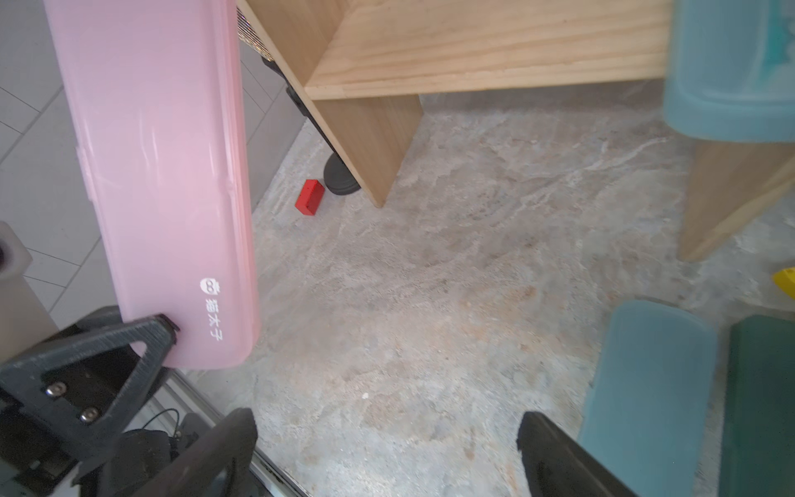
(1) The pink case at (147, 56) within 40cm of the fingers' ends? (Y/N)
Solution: Y
